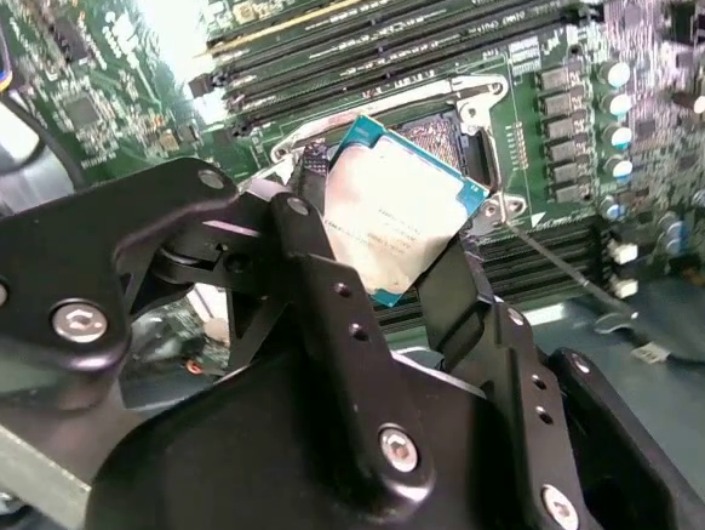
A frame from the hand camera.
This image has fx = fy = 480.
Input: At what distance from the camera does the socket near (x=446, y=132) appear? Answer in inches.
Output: About 7.9 in.
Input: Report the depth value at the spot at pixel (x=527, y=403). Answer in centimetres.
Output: About 8.6 cm.
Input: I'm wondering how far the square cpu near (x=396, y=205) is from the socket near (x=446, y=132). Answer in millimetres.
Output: About 76 mm.
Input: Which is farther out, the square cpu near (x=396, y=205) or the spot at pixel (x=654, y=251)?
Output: The spot at pixel (x=654, y=251).
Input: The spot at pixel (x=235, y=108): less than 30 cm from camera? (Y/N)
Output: Y.
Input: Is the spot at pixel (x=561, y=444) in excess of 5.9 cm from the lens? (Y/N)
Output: Y.
